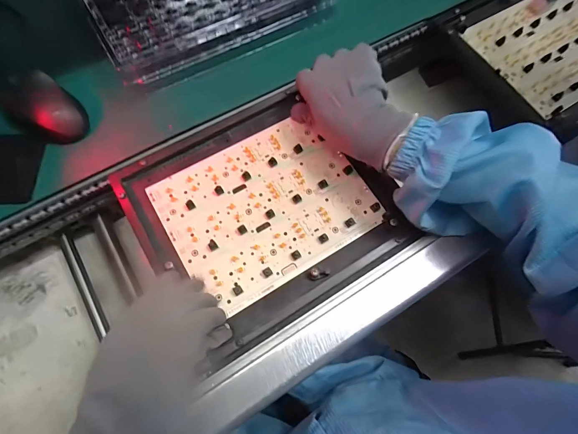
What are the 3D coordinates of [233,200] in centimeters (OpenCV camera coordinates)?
(-6.2, -1.8, 36.0)

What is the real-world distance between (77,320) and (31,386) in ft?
0.27

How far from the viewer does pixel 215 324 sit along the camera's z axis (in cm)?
31.2

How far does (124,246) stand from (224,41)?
28.4 cm

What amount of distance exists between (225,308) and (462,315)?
0.90 m

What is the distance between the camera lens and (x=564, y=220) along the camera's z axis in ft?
0.81

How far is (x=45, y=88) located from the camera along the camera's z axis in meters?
0.35

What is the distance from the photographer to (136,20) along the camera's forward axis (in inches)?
14.47

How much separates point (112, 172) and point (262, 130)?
174 millimetres

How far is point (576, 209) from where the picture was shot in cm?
24.4

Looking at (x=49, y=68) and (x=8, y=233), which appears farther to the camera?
(x=49, y=68)

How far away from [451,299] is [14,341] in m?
1.03

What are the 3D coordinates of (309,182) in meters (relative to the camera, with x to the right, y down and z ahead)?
(0.023, -0.040, 0.369)

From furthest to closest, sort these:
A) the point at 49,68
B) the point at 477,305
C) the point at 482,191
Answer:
1. the point at 477,305
2. the point at 49,68
3. the point at 482,191

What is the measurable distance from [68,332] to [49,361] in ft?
0.12

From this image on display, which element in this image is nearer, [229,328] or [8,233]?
[229,328]

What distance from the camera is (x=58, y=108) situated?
1.156 feet

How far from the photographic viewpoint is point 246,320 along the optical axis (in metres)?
0.32

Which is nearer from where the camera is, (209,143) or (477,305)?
(209,143)

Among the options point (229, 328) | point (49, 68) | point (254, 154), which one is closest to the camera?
point (229, 328)

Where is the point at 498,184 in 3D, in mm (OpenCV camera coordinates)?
(170, -26, 262)

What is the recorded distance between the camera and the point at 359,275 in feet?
1.11

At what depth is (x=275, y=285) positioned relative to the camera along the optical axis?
33.2 centimetres
